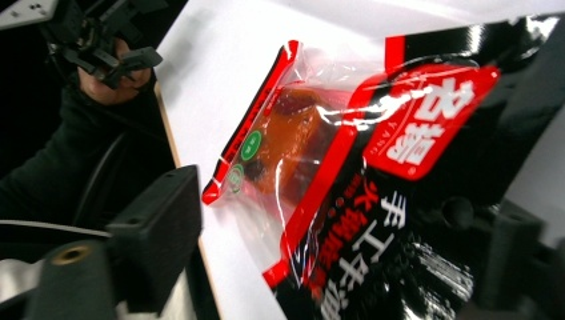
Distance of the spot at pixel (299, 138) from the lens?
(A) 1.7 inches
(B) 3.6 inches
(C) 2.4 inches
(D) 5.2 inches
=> D
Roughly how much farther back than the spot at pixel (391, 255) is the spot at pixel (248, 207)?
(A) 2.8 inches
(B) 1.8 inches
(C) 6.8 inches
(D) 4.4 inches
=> A
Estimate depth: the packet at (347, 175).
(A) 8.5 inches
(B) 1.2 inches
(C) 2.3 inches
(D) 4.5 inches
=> D
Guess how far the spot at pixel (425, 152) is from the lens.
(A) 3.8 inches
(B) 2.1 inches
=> A
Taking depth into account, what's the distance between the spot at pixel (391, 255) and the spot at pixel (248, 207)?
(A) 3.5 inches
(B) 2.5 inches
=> A
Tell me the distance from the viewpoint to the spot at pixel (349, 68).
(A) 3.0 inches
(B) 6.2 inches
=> B
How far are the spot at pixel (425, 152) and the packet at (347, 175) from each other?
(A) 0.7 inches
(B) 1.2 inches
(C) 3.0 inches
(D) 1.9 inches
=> B
